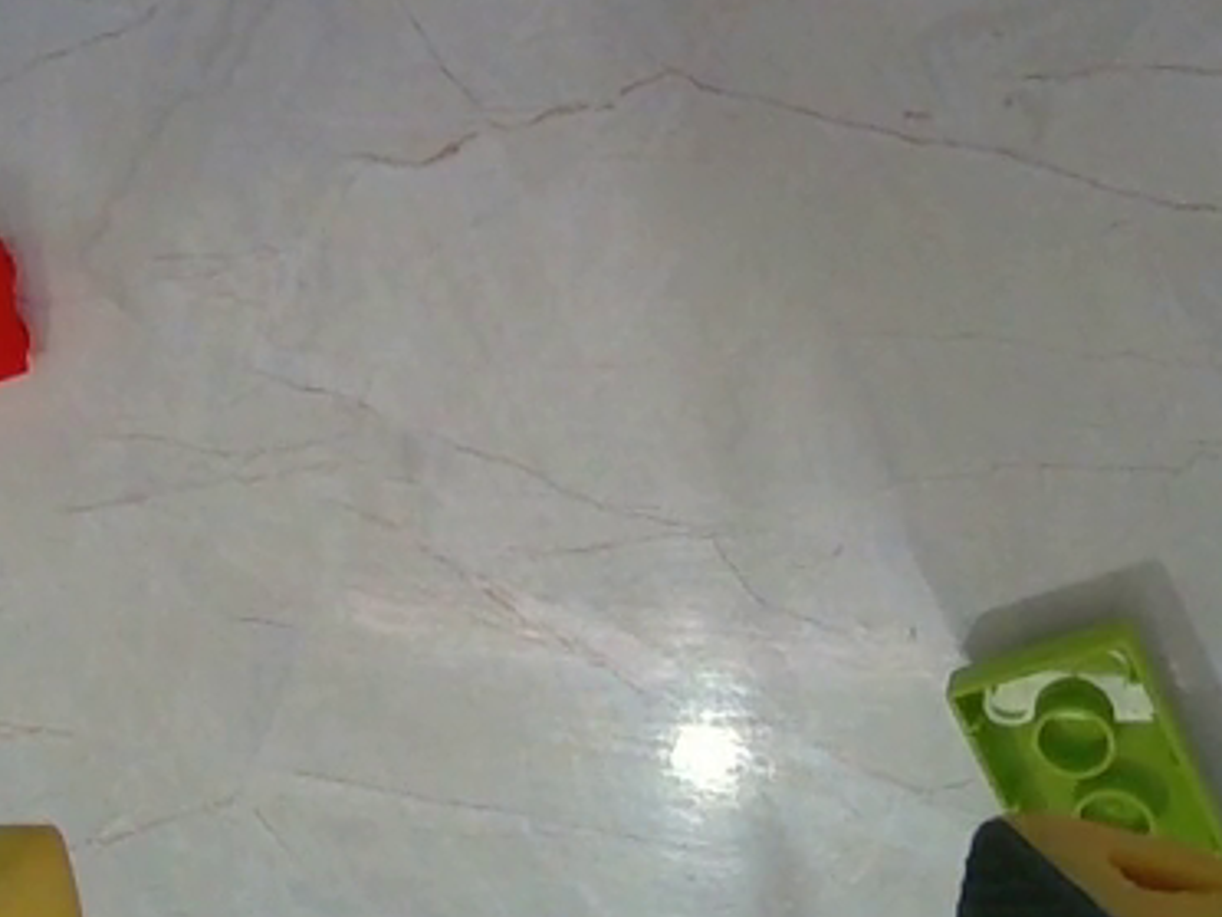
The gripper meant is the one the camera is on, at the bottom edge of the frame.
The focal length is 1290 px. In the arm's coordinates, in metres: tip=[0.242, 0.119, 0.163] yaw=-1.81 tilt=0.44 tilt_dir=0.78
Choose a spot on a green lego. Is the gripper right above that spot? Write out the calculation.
Green lego: pixel (1075, 731)
Spot straight below the gripper: (837, 418)
Offset right in the image ≈ 0.043 m
Offset up in the image ≈ -0.050 m
Image right, in the arm's axes = (cos(yaw), sin(yaw)) = (cos(-1.81), sin(-1.81)) = (-0.237, -0.972)
Image up, in the arm's axes = (-sin(yaw), cos(yaw)) = (0.972, -0.237)
Move = offset right * image right + offset up * image up = 0.043 * (-0.237, -0.972) + (-0.050) * (0.972, -0.237) = (-0.059, -0.030) m
New position = tip + move = (0.242, 0.119) + (-0.059, -0.030) = (0.183, 0.089) m
Length of the move = sqrt((-0.059)^2 + (-0.030)^2) = 0.066 m
Lined up (within 0.02 m)? 0.066 >= 0.02, so no
